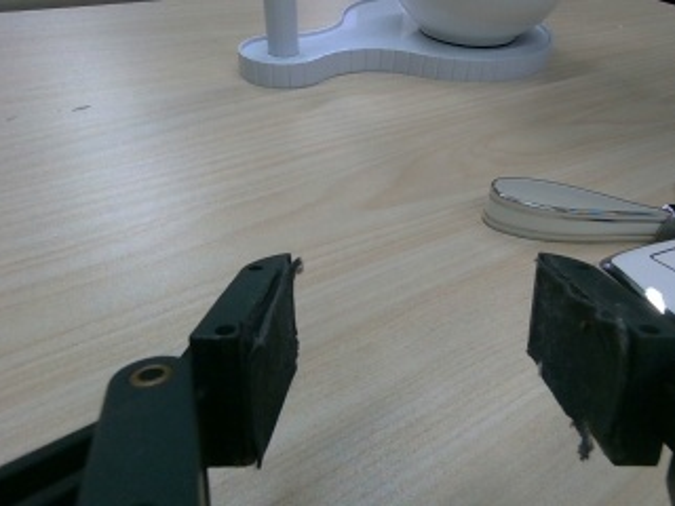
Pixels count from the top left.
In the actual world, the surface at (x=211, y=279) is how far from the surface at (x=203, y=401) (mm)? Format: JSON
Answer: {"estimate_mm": 102}
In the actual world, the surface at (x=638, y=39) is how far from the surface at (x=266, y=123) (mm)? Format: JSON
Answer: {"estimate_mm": 346}
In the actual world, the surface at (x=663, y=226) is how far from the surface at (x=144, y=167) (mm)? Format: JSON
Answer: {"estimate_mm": 228}
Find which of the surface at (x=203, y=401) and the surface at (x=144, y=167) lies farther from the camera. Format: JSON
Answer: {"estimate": "surface at (x=144, y=167)"}
